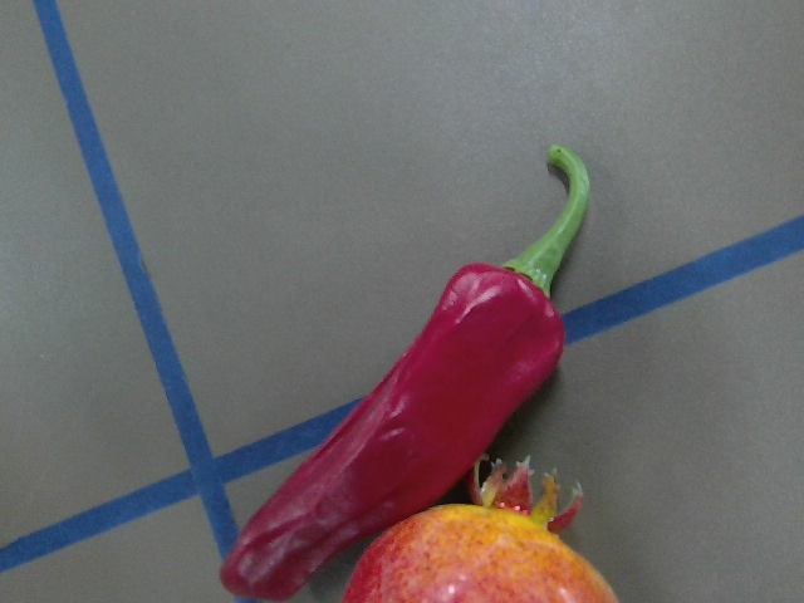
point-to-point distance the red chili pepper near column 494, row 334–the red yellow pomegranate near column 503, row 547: 56mm
